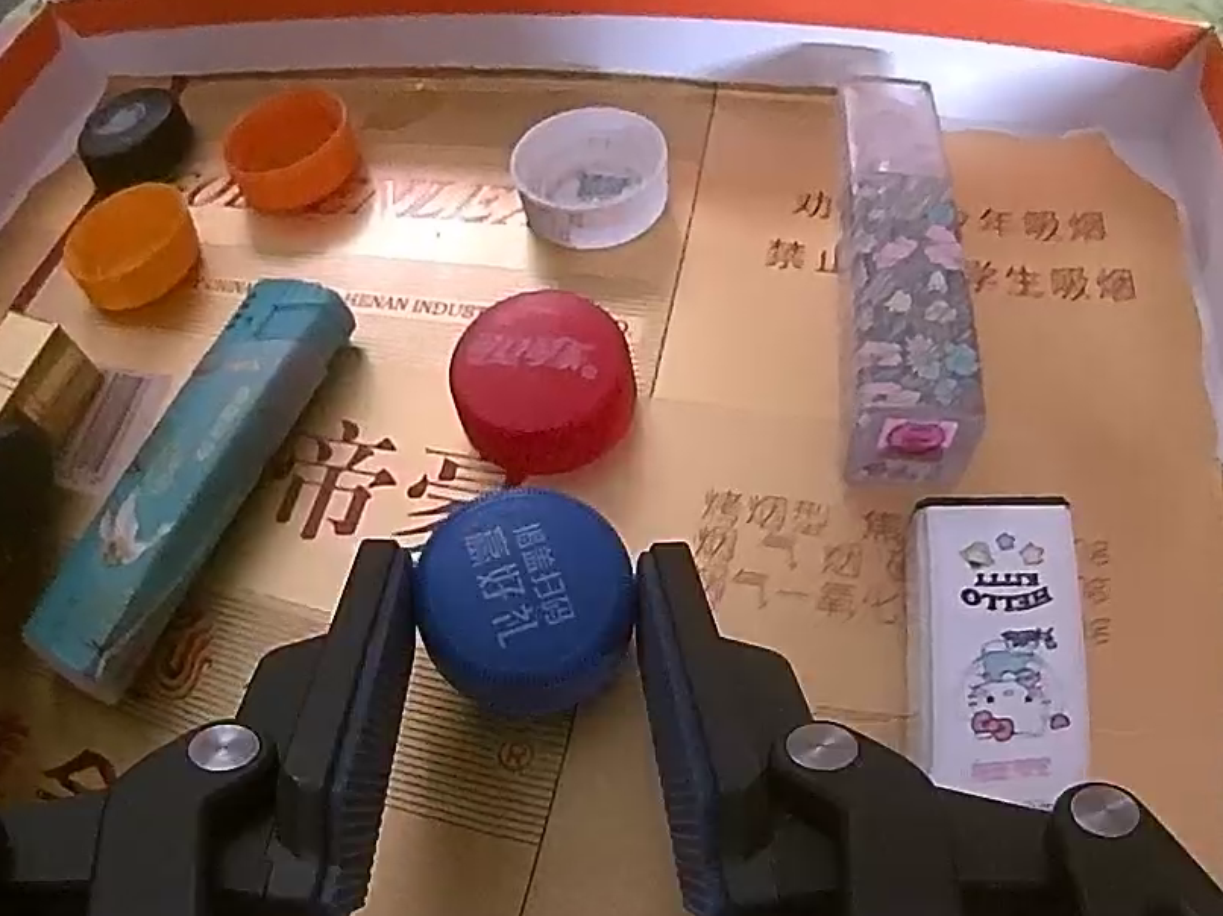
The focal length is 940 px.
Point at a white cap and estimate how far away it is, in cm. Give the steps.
Position in the image: (587, 167)
Edge pixels: (520, 196), (666, 159)
Size in the image = sqrt((666 - 520)^2 + (196 - 159)^2) = 151 px
Real size ≈ 2.9 cm
Distance = focal length * real size / size in the image = 940 * 2.9 / 151 = 18.1 cm
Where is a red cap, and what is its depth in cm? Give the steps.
Position in the image: (545, 364)
Edge pixels: (520, 294), (564, 470)
Size in the image = sqrt((564 - 520)^2 + (470 - 294)^2) = 181 px
Real size ≈ 3.0 cm
Distance = focal length * real size / size in the image = 940 * 3.0 / 181 = 15.6 cm
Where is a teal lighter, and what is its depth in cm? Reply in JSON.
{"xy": [123, 577], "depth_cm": 13.5}
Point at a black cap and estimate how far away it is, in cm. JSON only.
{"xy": [132, 138], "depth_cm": 21.4}
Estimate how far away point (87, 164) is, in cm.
21.7
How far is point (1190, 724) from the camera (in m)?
0.10
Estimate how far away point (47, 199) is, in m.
0.23
